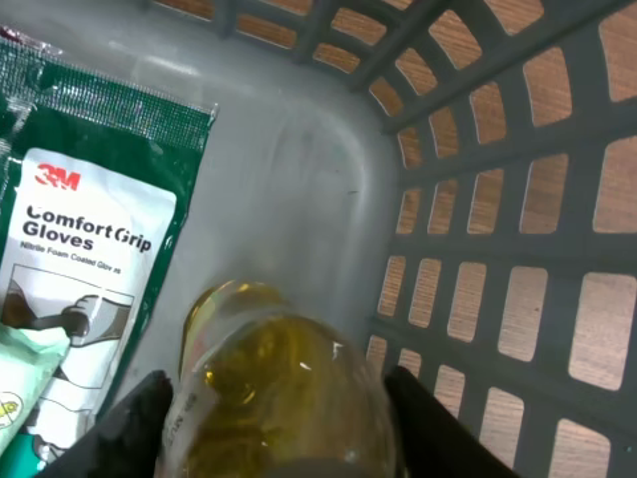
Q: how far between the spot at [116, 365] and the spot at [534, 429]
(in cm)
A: approx 15 cm
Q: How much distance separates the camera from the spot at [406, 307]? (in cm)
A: 18 cm, roughly.
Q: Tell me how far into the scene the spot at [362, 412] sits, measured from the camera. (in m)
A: Its depth is about 0.07 m.
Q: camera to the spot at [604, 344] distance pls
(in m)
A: I'd say 0.30 m.
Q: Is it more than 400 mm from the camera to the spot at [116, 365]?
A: no
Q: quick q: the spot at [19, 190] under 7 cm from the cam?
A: no
